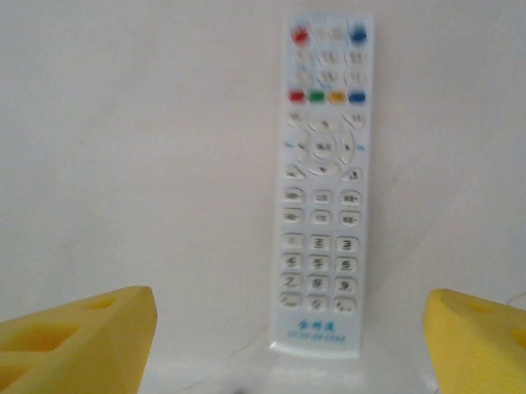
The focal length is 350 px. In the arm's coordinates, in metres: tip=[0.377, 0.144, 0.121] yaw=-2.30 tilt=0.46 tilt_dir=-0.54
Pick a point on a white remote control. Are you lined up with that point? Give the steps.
White remote control: at (319, 246)
Where the gripper would land: (304, 241)
Error right in the image ≈ 0.008 m
Error up in the image ≈ -0.003 m
Image right, in the arm's axes = (cos(yaw), sin(yaw)) = (cos(-2.30), sin(-2.30)) = (-0.666, -0.746)
Image up, in the arm's axes = (-sin(yaw), cos(yaw)) = (0.746, -0.666)
Move = error right × image right + error up × image up = 0.008 × (-0.666, -0.746) + (-0.003) × (0.746, -0.666) = (-0.008, -0.004) m
Goal = tip + move = (0.377, 0.144) + (-0.008, -0.004) = (0.369, 0.140) m
Distance to move = √((-0.008)² + (-0.004)²) = 0.009 m
Lined up (within 0.02 m)? 0.009 < 0.02, so yes
